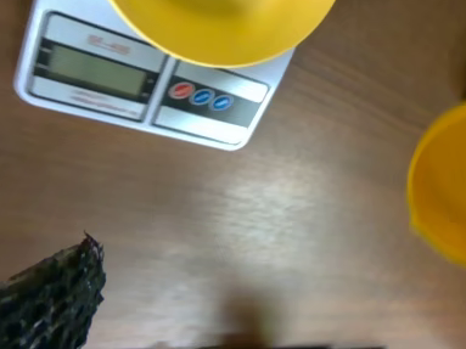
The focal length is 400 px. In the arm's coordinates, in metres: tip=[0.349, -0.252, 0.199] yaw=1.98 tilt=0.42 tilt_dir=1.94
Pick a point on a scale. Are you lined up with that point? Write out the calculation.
Scale: at (95, 76)
Where the gripper would land: (170, 59)
Error right in the image ≈ -0.044 m
Error up in the image ≈ -0.006 m
Image right, in the arm's axes = (cos(yaw), sin(yaw)) = (cos(1.98), sin(1.98)) = (-0.398, 0.917)
Image up, in the arm's axes = (-sin(yaw), cos(yaw)) = (-0.917, -0.398)
Move = error right × image right + error up × image up = -0.044 × (-0.398, 0.917) + (-0.006) × (-0.917, -0.398) = (0.023, -0.038) m
Target = tip + move = (0.349, -0.252) + (0.023, -0.038) = (0.372, -0.290) m
Length of the move = √(0.023² + (-0.038)²) = 0.044 m
Lined up (within 0.02 m)? 0.044 ≥ 0.02, so no
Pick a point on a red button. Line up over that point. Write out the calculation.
Red button: at (183, 89)
Where the gripper would land: (170, 59)
Error right in the image ≈ 0.007 m
Error up in the image ≈ -0.022 m
Image right, in the arm's axes = (cos(yaw), sin(yaw)) = (cos(1.98), sin(1.98)) = (-0.398, 0.917)
Image up, in the arm's axes = (-sin(yaw), cos(yaw)) = (-0.917, -0.398)
Move = error right × image right + error up × image up = 0.007 × (-0.398, 0.917) + (-0.022) × (-0.917, -0.398) = (0.017, 0.015) m
Target = tip + move = (0.349, -0.252) + (0.017, 0.015) = (0.366, -0.237) m
Length of the move = √(0.017² + 0.015²) = 0.023 m
Already lined up (within 0.02 m)? 0.023 ≥ 0.02, so no
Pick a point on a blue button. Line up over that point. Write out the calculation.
Blue button: at (223, 101)
Where the gripper would land: (170, 59)
Error right in the image ≈ 0.033 m
Error up in the image ≈ -0.035 m
Image right, in the arm's axes = (cos(yaw), sin(yaw)) = (cos(1.98), sin(1.98)) = (-0.398, 0.917)
Image up, in the arm's axes = (-sin(yaw), cos(yaw)) = (-0.917, -0.398)
Move = error right × image right + error up × image up = 0.033 × (-0.398, 0.917) + (-0.035) × (-0.917, -0.398) = (0.019, 0.044) m
Target = tip + move = (0.349, -0.252) + (0.019, 0.044) = (0.368, -0.208) m
Length of the move = √(0.019² + 0.044²) = 0.048 m
Already lined up (within 0.02 m)? 0.048 ≥ 0.02, so no
